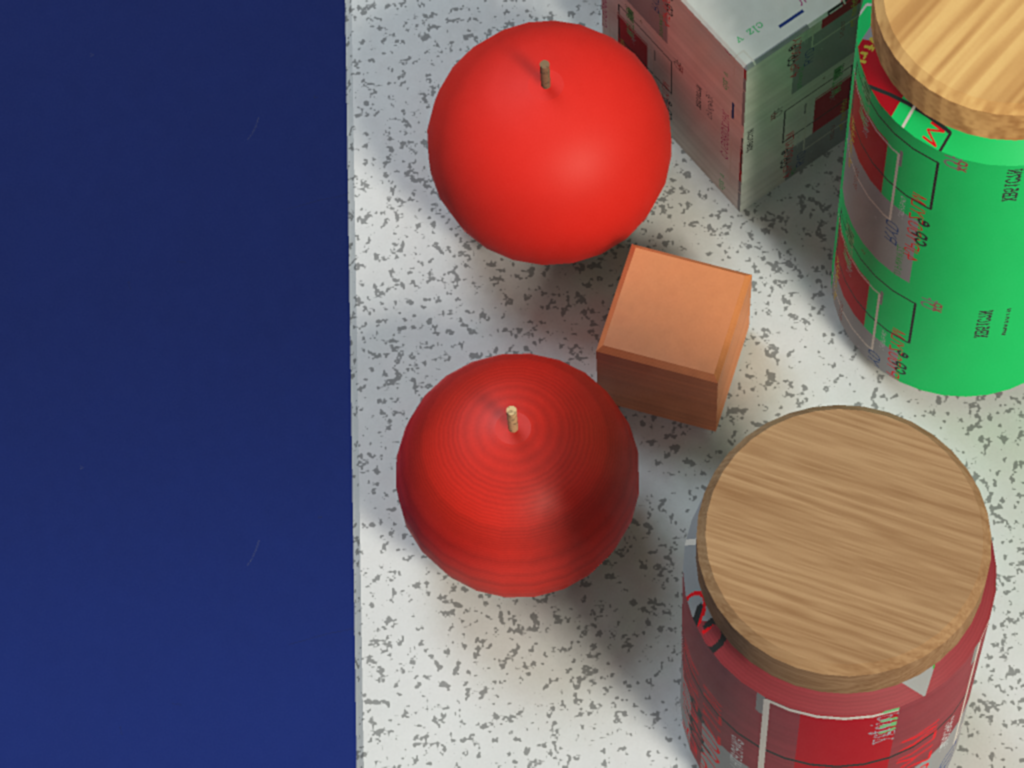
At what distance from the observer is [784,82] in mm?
817

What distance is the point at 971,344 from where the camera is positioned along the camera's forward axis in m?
0.803

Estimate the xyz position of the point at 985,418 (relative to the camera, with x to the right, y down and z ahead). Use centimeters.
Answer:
(12.5, 0.9, 83.5)

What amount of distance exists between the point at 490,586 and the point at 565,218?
0.326 ft

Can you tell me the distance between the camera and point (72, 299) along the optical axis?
1.689 meters

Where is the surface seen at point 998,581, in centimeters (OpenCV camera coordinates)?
(12.6, 5.1, 81.5)

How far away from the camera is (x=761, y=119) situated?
82.6 centimetres

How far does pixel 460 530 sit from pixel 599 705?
0.063m

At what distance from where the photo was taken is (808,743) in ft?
2.363

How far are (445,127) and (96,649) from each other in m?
0.826

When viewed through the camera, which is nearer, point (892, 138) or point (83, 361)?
point (892, 138)

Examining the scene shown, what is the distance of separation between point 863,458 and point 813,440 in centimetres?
1.2

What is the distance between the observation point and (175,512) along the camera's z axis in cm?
163.3

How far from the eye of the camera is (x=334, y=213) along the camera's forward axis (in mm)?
1705

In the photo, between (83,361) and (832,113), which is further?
(83,361)

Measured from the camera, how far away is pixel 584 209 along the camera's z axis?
0.817 meters
